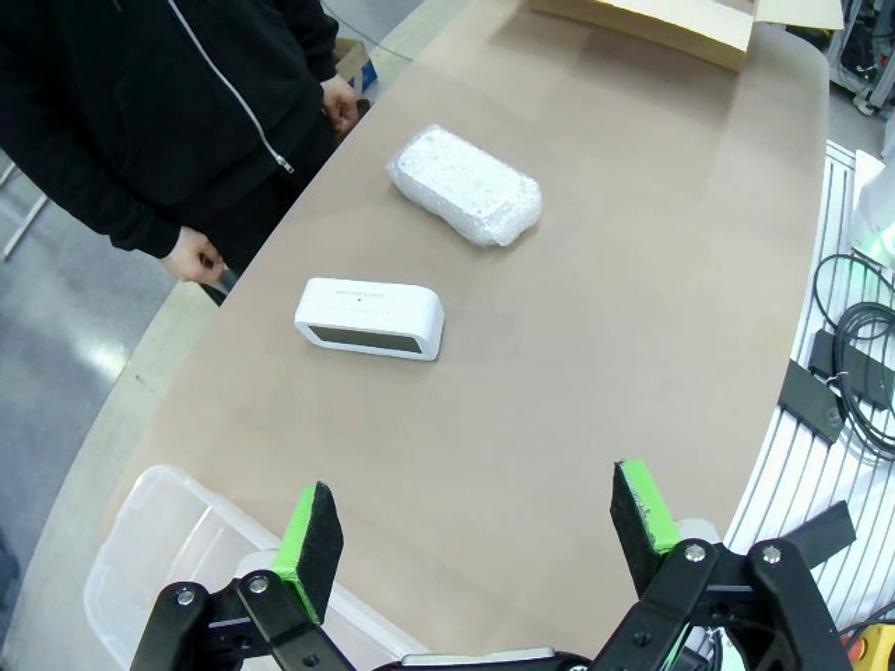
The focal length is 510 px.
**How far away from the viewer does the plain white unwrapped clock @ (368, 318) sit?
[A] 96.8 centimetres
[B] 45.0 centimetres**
B

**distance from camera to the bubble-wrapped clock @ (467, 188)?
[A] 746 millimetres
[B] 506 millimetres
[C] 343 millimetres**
B

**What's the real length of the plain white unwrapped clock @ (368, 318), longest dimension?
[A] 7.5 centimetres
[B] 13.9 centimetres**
B

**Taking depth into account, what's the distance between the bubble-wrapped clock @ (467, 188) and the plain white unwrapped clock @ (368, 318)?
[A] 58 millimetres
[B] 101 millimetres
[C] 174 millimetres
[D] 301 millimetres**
C

